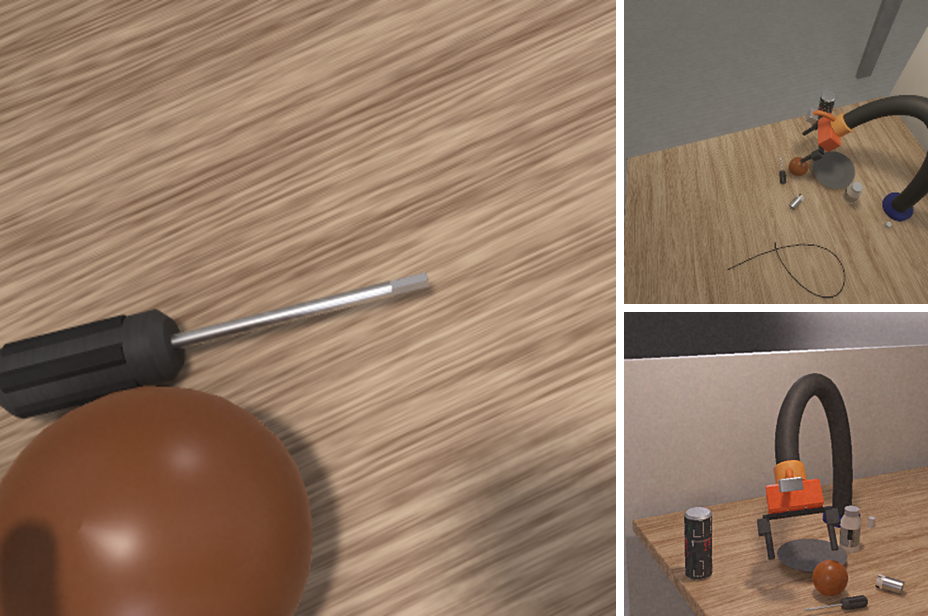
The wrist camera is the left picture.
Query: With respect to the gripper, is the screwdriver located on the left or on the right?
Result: To center on the screwdriver, the arm must translate left.
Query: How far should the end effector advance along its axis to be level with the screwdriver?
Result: The gripper's remaining advance to be level with the screwdriver is 0.088 meters.
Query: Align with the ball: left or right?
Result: The ball is positioned to the gripper's left.
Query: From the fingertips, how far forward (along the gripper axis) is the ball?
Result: Looking down the gripper's axis, the fingertips are behind the ball by 0.017 meters.
